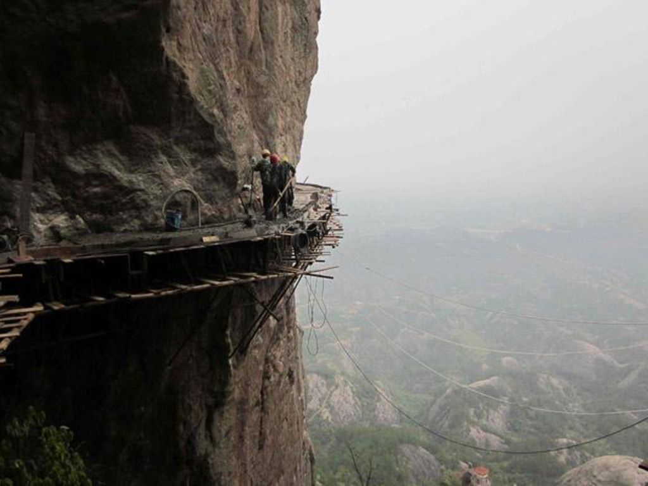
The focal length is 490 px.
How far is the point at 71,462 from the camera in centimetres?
606

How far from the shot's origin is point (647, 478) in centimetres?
2906

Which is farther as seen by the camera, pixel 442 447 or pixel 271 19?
pixel 442 447

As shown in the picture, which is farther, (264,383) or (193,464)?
(264,383)

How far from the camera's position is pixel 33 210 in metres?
7.65

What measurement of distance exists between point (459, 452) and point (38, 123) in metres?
49.4

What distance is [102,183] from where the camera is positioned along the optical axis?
830 centimetres

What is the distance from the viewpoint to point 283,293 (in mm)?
10570

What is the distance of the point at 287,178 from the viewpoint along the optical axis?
12.0 metres

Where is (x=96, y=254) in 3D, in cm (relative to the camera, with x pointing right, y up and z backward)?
(-348, -18, -743)

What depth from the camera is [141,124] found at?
340 inches

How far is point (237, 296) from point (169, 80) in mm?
4518

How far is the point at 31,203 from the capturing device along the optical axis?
25.1 feet

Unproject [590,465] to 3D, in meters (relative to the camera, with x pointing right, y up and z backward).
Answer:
(18.05, -15.05, -32.88)

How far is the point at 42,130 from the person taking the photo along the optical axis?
7770mm

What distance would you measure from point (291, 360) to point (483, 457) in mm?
40446

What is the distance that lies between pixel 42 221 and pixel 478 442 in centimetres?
5326

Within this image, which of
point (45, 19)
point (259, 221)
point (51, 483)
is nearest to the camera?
point (51, 483)

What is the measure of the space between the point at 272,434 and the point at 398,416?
183 ft

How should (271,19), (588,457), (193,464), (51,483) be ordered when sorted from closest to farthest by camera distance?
1. (51,483)
2. (193,464)
3. (271,19)
4. (588,457)

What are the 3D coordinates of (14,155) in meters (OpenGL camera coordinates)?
(-4.83, 1.36, -7.58)

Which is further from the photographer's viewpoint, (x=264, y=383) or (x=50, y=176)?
(x=264, y=383)

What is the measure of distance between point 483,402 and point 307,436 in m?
47.4
